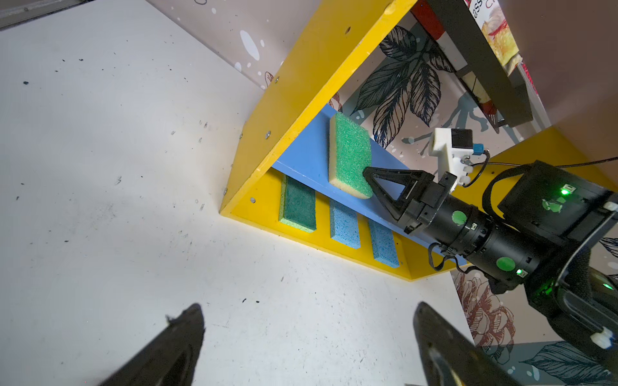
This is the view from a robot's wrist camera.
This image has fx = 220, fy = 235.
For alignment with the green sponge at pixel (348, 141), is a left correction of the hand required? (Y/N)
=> N
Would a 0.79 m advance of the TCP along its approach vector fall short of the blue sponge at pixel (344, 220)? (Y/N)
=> N
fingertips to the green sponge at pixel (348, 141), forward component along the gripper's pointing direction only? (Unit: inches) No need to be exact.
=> 10 in
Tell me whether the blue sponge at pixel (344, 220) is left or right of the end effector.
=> Right
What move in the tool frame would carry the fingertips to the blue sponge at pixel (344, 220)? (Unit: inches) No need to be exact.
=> 3 in right, then 7 in down, then 13 in forward
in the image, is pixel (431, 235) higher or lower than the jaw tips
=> Higher
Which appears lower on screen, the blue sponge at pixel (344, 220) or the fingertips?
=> The fingertips
